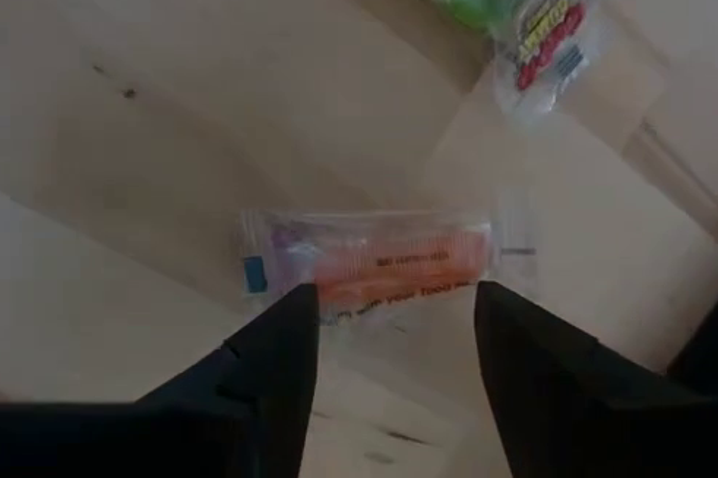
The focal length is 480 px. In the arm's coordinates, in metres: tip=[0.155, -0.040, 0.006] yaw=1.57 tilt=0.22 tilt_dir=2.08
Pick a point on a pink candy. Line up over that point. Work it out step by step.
Pink candy: pixel (373, 268)
Spot straight below the gripper: (367, 270)
Gap right in the picture ≈ 0.002 m
Gap up in the picture ≈ 0.000 m
Picture right, in the arm's axes = (cos(yaw), sin(yaw)) = (cos(1.57), sin(1.57)) = (0.001, 1.000)
Picture up, in the arm's axes = (-sin(yaw), cos(yaw)) = (-1.000, 0.001)
Move = gap right × picture right + gap up × picture up = 0.002 × (0.001, 1.000) + 0.000 × (-1.000, 0.001) = (0.000, 0.002) m
Target = tip + move = (0.155, -0.040) + (0.000, 0.002) = (0.155, -0.038) m
Distance to move = √(0.000² + 0.002²) = 0.002 m
Lined up to begin with (within 0.02 m)? 0.002 < 0.02, so yes
